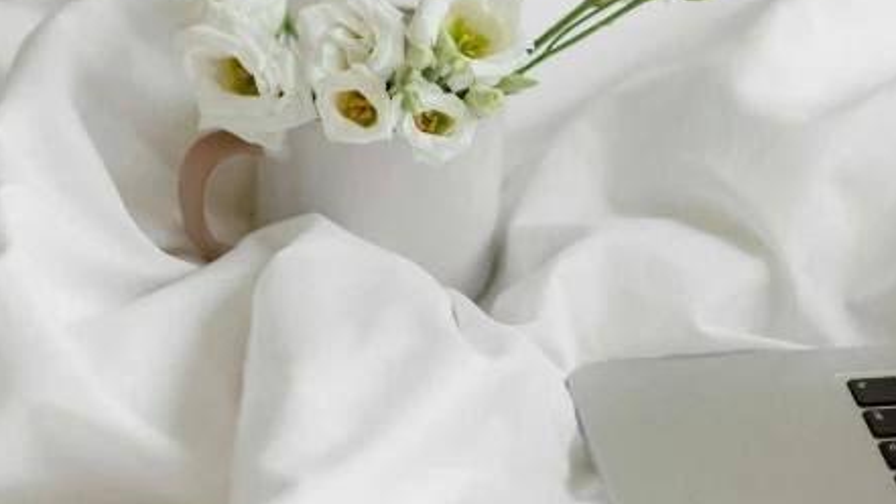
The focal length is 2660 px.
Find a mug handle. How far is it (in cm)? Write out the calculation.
Pixel: (200, 183)
Edge pixels: (200, 255), (220, 129)
Span in the image = √((220 − 200)² + (255 − 129)²) = 128 px
Actual span ≈ 4.6 cm
Distance from the camera = focal length × actual span ÷ span in the image = 2660 × 4.6 ÷ 128 = 95.6 cm
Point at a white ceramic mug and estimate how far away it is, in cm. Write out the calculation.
Pixel: (366, 196)
Edge pixels: (183, 171), (496, 212)
Span in the image = √((496 − 183)² + (212 − 171)²) = 316 px
Actual span ≈ 11.1 cm
Distance from the camera = focal length × actual span ÷ span in the image = 2660 × 11.1 ÷ 316 = 93.4 cm
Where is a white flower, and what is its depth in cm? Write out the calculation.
Pixel: (246, 80)
Edge pixels: (196, 25), (291, 127)
Span in the image = √((291 − 196)² + (127 − 25)²) = 139 px
Actual span ≈ 4.7 cm
Distance from the camera = focal length × actual span ÷ span in the image = 2660 × 4.7 ÷ 139 = 89.9 cm
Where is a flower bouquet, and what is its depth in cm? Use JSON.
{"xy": [395, 66], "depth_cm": 88.2}
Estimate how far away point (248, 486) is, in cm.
82.7
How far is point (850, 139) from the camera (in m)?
0.977
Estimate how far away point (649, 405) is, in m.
0.907
